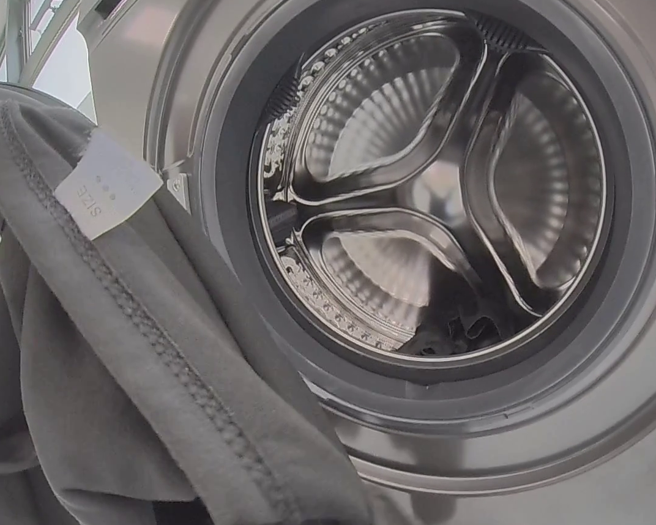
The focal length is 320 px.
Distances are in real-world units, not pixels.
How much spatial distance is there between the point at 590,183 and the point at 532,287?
16.8 centimetres

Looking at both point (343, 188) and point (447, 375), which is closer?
point (447, 375)

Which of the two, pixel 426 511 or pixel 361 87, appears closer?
pixel 426 511

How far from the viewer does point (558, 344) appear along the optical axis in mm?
186

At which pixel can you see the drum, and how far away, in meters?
(436,179), 0.437 meters

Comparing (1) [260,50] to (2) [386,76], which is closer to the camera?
(1) [260,50]

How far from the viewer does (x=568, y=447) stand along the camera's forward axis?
0.17 meters

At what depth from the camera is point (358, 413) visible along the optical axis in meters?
0.24

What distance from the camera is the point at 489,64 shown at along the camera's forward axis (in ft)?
1.27

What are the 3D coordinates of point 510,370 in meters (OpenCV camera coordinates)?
(0.142, 0.079, 0.216)

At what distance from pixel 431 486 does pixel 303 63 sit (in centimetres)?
37.1

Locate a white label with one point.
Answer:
(105, 183)

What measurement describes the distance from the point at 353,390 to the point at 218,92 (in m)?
0.26

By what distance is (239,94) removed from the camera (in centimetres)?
22.8

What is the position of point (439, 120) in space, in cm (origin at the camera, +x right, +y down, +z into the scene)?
(15.4, -20.0, 42.1)

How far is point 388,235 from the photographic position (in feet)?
1.63

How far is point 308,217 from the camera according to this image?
0.56 m

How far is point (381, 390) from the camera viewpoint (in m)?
0.24

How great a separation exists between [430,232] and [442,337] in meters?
0.19
